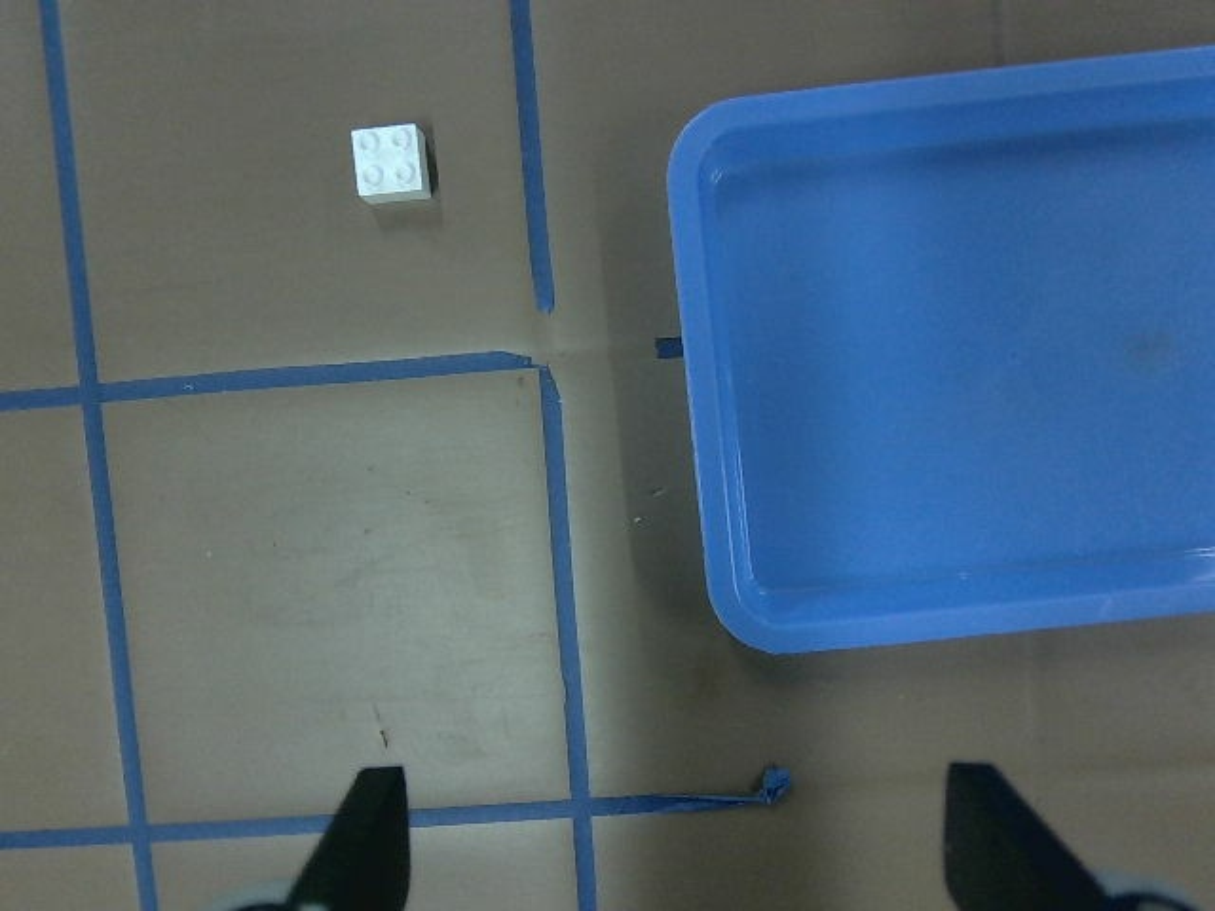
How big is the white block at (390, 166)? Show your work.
Physical span ≈ 3.7 cm
Opposite edges: (386, 125), (395, 201)
Apparent span = √((395 − 386)² + (201 − 125)²) = 77 px
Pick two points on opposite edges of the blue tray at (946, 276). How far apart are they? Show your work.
Physical span ≈ 26.4 cm
Opposite edges: (937, 77), (992, 632)
Apparent span = √((992 − 937)² + (632 − 77)²) = 558 px
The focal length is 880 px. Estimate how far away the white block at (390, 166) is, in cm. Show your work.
Depth = focal length × physical span / apparent span = 880 × 3.7 / 77 = 42.3 cm
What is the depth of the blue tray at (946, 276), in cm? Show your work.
Depth = focal length × physical span / apparent span = 880 × 26.4 / 558 = 41.6 cm
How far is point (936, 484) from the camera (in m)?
0.451
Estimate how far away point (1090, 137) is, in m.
0.437
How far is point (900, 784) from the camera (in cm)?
46.4
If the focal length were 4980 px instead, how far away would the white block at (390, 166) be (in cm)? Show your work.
Depth = focal length × physical span / apparent span = 4980 × 3.7 / 77 = 239.3 cm
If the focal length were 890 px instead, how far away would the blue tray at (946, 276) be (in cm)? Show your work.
Depth = focal length × physical span / apparent span = 890 × 26.4 / 558 = 42.1 cm
